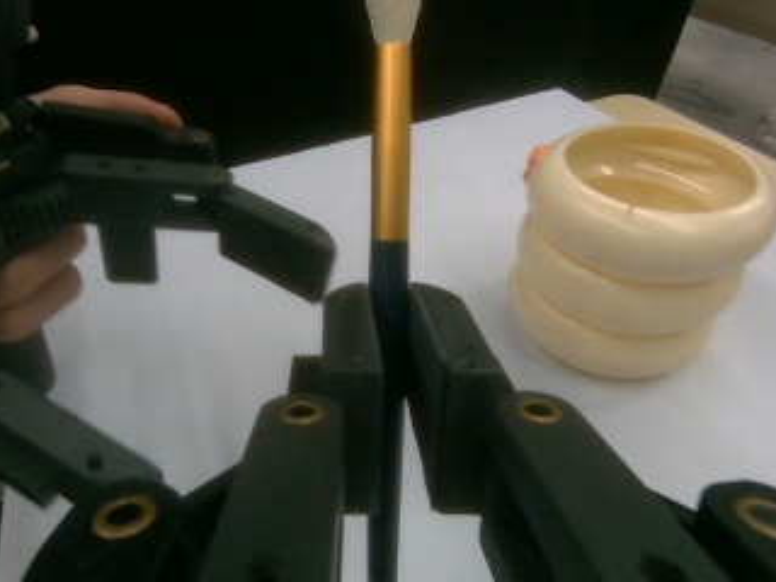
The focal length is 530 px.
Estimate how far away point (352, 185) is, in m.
0.416
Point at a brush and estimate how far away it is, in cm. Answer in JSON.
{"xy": [386, 185], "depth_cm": 8.4}
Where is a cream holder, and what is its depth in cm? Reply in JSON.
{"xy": [648, 224], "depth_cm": 20.4}
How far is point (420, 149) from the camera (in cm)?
45.1
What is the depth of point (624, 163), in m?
0.270
